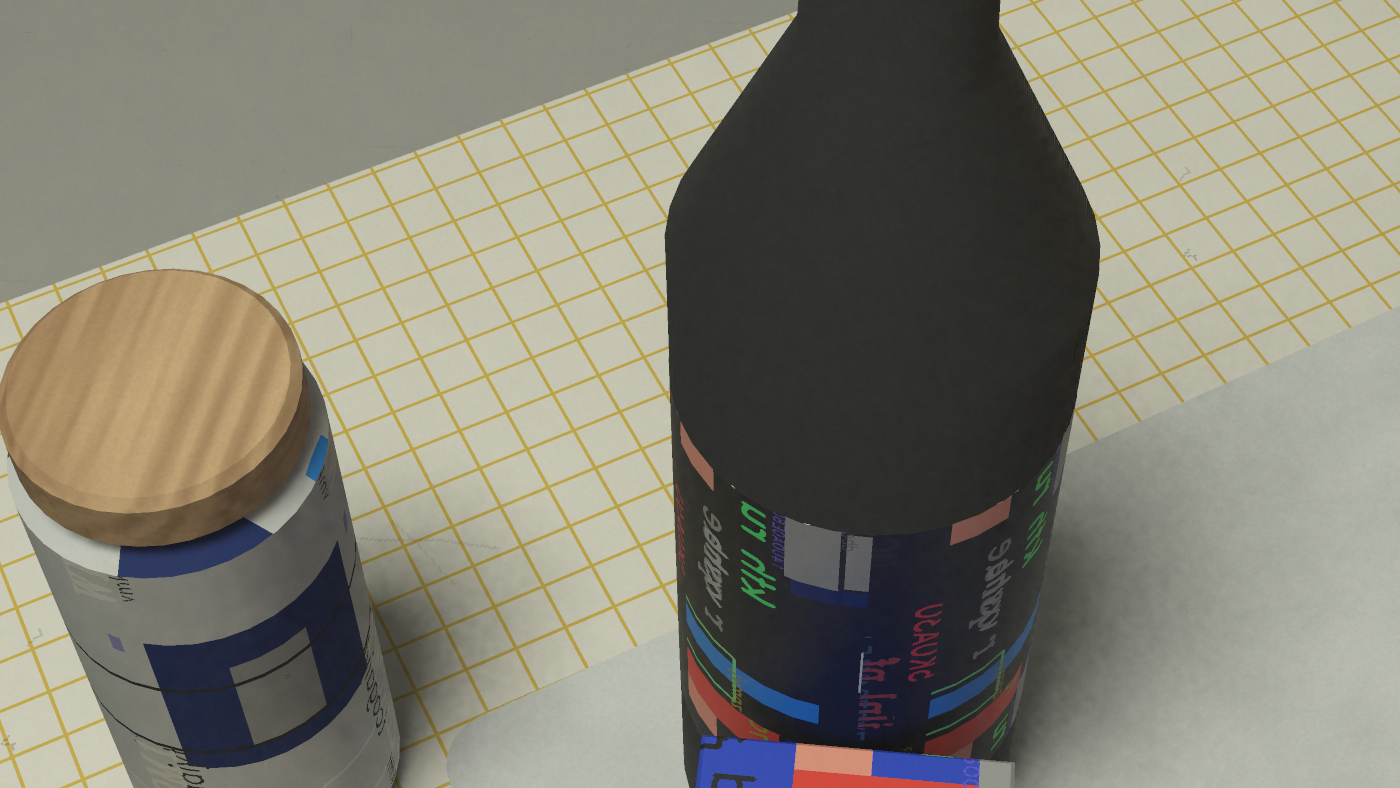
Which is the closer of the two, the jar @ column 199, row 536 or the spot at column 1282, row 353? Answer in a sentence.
Of the jar @ column 199, row 536 and the spot at column 1282, row 353, nearest the camera position is the jar @ column 199, row 536.
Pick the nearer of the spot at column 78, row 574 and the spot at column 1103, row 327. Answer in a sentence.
In this photo, of the spot at column 78, row 574 and the spot at column 1103, row 327, the one closer to the camera is the spot at column 78, row 574.
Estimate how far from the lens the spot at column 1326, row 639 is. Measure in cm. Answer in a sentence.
The distance between the camera and the spot at column 1326, row 639 comes out to 60.4 cm.
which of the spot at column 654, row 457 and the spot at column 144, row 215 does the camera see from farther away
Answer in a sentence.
Of the spot at column 654, row 457 and the spot at column 144, row 215, the more distant from the viewpoint is the spot at column 144, row 215.
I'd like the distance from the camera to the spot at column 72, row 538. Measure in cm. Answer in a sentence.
The distance between the lens and the spot at column 72, row 538 is 46.4 cm.
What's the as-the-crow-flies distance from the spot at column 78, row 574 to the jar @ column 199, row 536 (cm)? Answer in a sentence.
A straight line from the spot at column 78, row 574 to the jar @ column 199, row 536 would be 2.7 cm long.
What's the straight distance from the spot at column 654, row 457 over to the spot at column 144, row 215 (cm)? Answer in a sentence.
A string stretched from the spot at column 654, row 457 to the spot at column 144, row 215 would measure 133.4 cm.
